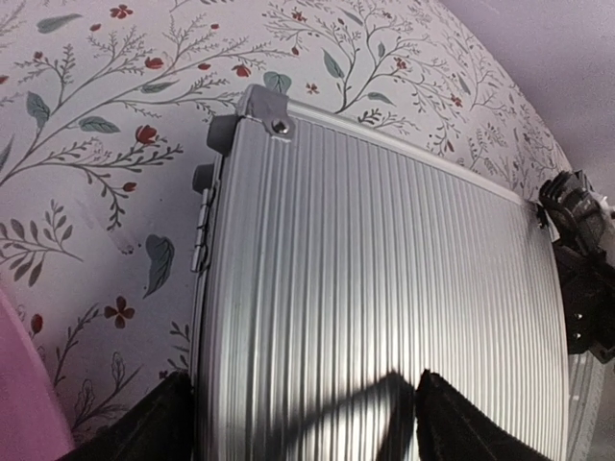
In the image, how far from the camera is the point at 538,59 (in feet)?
1.384

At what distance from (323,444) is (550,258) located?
176mm

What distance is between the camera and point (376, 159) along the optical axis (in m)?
0.125

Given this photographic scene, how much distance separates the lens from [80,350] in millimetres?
106

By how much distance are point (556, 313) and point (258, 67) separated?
0.244 metres

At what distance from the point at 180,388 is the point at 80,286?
69 millimetres

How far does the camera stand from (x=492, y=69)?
0.404 m

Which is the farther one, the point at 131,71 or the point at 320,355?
the point at 131,71

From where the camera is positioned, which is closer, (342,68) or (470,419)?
(470,419)

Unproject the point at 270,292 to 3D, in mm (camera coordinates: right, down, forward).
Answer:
(-9, 18, 90)

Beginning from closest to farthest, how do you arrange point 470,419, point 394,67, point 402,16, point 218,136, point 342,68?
1. point 470,419
2. point 218,136
3. point 342,68
4. point 394,67
5. point 402,16

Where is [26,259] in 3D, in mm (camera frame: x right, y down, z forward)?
(-120, 14, 106)

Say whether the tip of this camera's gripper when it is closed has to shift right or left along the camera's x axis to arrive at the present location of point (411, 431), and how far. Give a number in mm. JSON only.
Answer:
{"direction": "right", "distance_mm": 35}

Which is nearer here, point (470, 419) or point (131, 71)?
point (470, 419)

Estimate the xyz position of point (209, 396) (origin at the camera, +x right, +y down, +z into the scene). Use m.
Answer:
(-0.024, 0.043, 0.073)

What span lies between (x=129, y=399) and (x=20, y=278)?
0.070 m

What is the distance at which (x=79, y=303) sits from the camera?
0.112 metres

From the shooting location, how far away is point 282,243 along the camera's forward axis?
0.097m

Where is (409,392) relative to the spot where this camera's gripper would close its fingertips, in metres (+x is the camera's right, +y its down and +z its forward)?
(0.034, 0.003, 0.001)

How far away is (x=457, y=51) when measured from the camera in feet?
1.188

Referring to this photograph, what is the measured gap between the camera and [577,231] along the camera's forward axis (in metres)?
0.159

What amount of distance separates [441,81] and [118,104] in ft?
0.988

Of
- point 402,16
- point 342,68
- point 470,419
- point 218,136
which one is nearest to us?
point 470,419

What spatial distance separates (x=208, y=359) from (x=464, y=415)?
0.067 meters

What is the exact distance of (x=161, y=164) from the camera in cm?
14.8

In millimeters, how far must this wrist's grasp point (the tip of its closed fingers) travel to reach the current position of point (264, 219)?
55

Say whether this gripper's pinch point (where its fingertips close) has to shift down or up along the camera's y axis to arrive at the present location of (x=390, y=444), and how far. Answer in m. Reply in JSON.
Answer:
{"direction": "down", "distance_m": 0.017}
